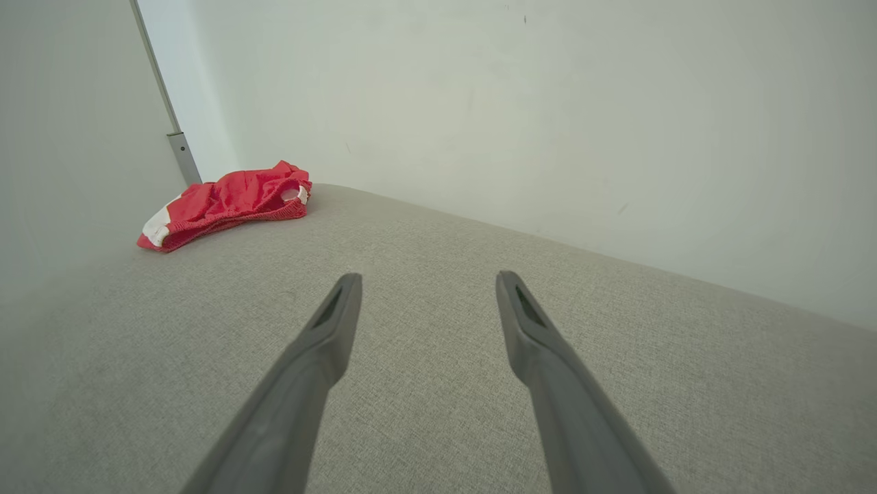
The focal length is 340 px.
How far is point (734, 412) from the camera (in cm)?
19.6
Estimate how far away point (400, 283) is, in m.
0.311
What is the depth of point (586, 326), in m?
0.261
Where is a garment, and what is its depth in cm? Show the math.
Location: (227, 202)
Edge pixels: (143, 227), (311, 183)
Span in pixels = sqrt((311 - 143)^2 + (227 - 183)^2) = 174 px
Real span: about 22.5 cm
Distance = focal length * real span / span in pixels = 340 * 22.5 / 174 = 44.0 cm
